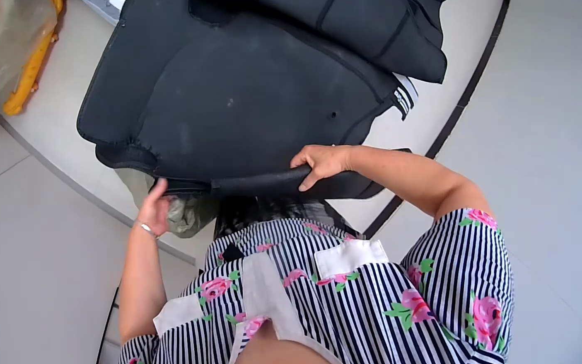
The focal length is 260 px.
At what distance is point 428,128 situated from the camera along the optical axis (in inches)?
64.71

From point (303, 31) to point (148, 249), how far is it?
0.65 m

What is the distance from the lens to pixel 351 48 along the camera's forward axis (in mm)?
654

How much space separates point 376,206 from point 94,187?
2.07 metres

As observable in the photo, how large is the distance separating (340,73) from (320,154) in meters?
0.34

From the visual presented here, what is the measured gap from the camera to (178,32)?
19.82 inches

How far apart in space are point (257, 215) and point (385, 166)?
430mm

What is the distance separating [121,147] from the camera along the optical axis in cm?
49.9

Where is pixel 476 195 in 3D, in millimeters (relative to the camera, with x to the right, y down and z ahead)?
(271, 29, 299)

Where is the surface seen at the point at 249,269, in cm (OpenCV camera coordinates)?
(-5.1, 11.2, 31.0)

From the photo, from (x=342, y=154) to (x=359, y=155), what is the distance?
0.03 m

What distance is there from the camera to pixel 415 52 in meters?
0.66

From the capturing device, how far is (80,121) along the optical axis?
0.40m

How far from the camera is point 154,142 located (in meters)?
0.55

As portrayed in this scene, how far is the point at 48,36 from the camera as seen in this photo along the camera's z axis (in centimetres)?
65.1

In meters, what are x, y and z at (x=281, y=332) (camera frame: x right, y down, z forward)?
(-0.005, 0.147, 0.215)

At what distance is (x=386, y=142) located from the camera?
1769mm

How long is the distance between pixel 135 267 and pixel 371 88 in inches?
31.56
